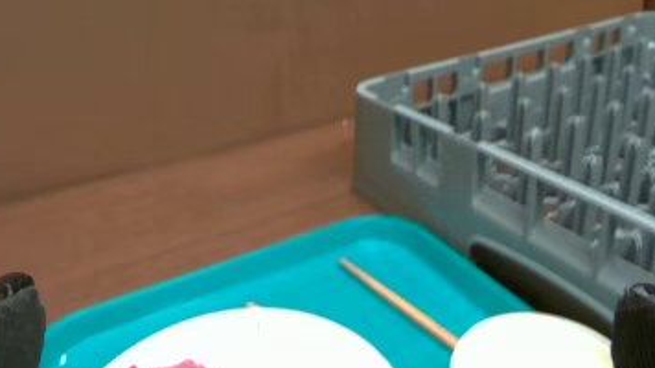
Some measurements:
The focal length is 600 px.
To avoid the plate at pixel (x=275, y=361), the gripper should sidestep right.
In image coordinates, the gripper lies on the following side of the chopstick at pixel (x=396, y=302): left.
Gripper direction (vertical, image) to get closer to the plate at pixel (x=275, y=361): down.
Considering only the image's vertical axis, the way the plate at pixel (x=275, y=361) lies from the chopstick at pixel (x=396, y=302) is down.
